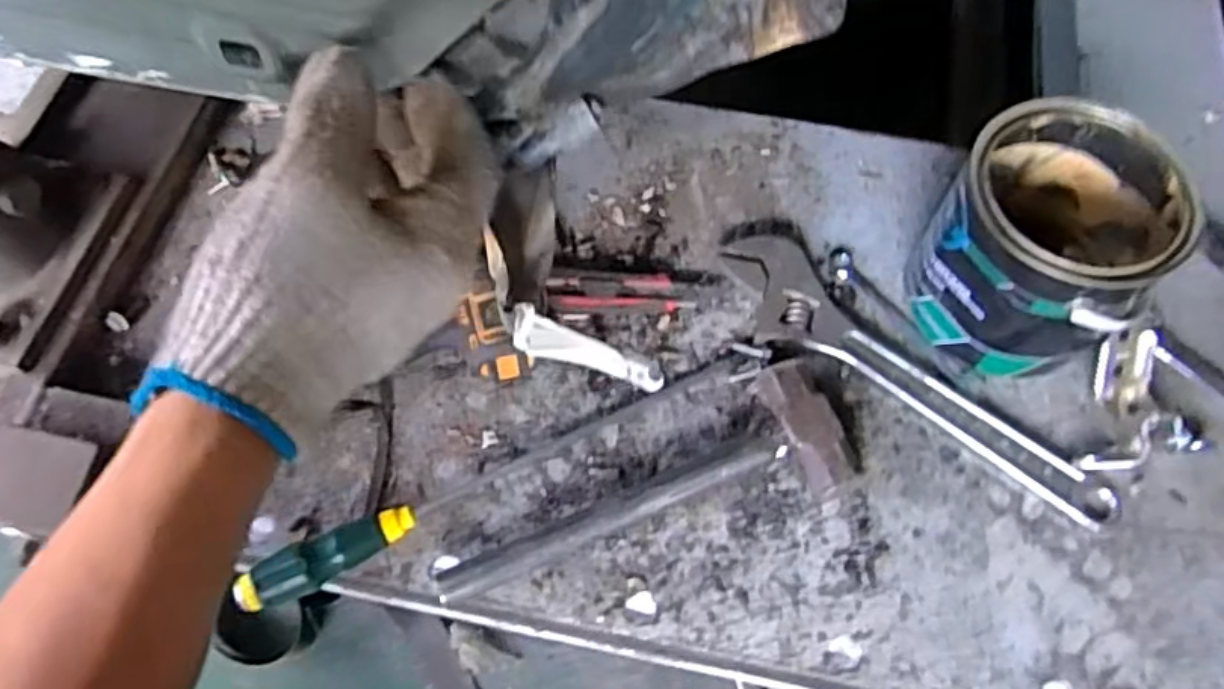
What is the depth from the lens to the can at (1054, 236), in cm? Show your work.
Edge pixels: (1133, 115), (978, 372)
Actual span across the line of sight ≈ 23.1 cm
Span in pixels = √((1133 − 978)² + (372 − 115)²) = 300 px
Focal length ≈ 850 px
Depth = focal length × actual span ÷ span in pixels = 850 × 23.1 ÷ 300 = 65.5 cm
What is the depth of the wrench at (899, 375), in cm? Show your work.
Edge pixels: (727, 240), (1097, 530)
Actual span across the line of sight ≈ 37.2 cm
Span in pixels = √((1097 − 727)² + (530 − 240)²) = 470 px
Depth = focal length × actual span ÷ span in pixels = 850 × 37.2 ÷ 470 = 67.3 cm
